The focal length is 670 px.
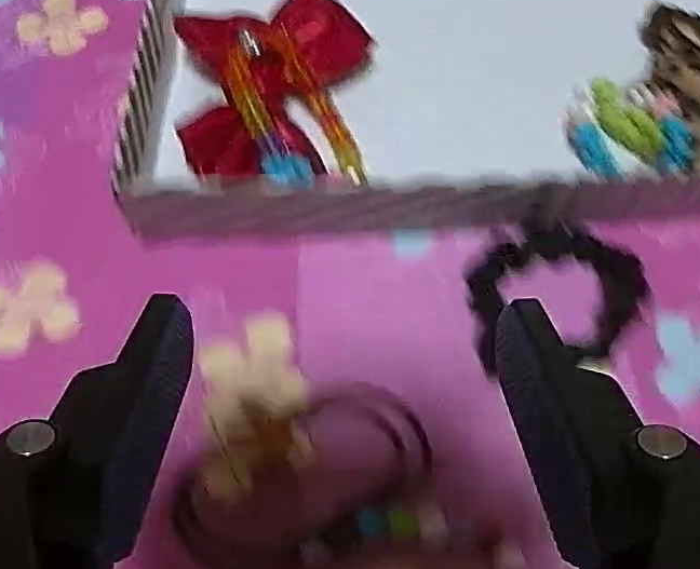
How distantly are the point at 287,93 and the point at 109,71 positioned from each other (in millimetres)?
96

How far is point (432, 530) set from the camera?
0.651 feet

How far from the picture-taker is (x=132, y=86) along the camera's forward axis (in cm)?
23.1

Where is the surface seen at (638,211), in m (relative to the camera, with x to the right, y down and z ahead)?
(0.112, -0.025, 0.240)

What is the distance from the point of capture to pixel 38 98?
279mm

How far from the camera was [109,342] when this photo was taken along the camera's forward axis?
226mm

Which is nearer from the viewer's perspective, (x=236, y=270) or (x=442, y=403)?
(x=442, y=403)

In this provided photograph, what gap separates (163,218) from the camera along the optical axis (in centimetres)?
23.0

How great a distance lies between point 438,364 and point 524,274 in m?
0.048

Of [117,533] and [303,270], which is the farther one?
[303,270]

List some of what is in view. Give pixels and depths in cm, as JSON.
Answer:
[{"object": "tray", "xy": [145, 86], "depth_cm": 24.4}]

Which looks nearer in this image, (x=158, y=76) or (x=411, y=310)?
(x=411, y=310)

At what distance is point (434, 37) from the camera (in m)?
0.297

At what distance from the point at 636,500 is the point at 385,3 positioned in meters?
0.286

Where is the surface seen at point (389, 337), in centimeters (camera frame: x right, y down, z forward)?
(1.4, 1.8, 23.0)

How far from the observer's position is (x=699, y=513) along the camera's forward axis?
6.7 centimetres

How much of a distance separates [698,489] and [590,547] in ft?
0.048

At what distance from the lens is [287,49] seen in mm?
253
